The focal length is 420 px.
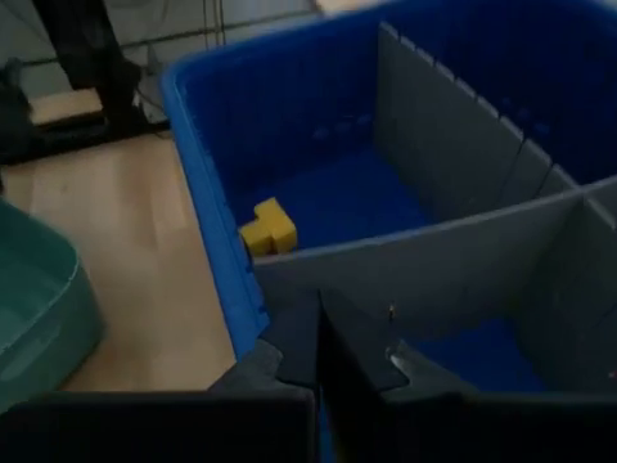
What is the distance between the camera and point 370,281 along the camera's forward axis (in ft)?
1.027

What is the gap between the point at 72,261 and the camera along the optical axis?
43.3 cm

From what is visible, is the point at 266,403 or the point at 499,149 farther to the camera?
the point at 499,149

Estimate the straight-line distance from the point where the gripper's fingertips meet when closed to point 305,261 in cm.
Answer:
16.7

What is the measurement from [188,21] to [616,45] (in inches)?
110.20

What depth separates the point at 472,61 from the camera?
21.21 inches

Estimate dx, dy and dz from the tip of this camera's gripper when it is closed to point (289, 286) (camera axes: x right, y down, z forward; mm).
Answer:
(-16, 19, 181)

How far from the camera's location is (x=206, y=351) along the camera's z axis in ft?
1.453

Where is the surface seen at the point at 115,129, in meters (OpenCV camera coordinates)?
(-0.317, -0.167, 0.659)

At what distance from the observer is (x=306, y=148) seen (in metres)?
0.562

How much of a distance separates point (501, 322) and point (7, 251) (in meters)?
0.597

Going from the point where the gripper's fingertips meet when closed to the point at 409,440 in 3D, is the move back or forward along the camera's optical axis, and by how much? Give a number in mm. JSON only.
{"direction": "back", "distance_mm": 59}

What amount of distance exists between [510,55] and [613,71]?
13.3 centimetres

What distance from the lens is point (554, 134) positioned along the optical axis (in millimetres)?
462

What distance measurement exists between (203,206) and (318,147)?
0.958 ft

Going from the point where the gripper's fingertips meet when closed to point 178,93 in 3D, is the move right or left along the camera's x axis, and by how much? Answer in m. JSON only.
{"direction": "left", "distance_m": 0.129}

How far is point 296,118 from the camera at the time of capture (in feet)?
1.716

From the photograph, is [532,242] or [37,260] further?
[37,260]

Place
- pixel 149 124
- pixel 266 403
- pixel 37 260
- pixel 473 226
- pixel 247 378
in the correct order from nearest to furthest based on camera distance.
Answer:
pixel 266 403
pixel 247 378
pixel 473 226
pixel 37 260
pixel 149 124

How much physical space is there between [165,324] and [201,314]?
1.64 inches

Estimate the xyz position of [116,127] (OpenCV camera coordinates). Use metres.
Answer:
(-0.314, -0.169, 0.658)

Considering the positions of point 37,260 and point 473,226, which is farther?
point 37,260

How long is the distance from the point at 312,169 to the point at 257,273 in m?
0.340

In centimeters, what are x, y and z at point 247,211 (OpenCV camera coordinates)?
(-8.2, -2.6, 55.1)

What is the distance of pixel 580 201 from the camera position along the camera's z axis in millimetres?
300

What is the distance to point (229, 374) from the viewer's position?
62 millimetres

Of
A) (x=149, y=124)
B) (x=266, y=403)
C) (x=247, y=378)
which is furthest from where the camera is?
(x=149, y=124)
